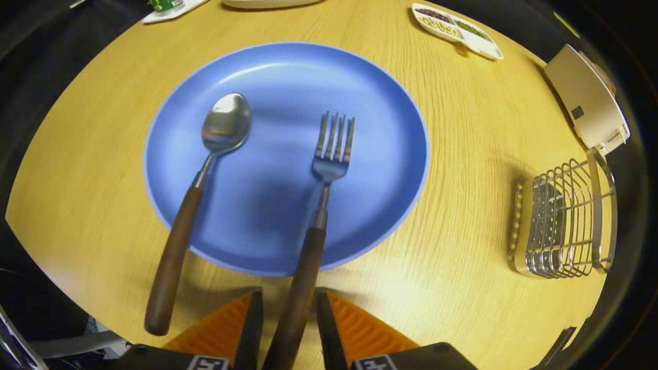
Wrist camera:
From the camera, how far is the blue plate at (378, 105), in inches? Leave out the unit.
8.0
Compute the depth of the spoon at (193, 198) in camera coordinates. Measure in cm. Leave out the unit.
13.9
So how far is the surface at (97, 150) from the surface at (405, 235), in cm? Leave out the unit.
33.7
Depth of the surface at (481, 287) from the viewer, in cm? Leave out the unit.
16.2
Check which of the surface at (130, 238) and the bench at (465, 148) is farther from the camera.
bench at (465, 148)
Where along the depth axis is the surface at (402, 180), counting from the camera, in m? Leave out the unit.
0.171
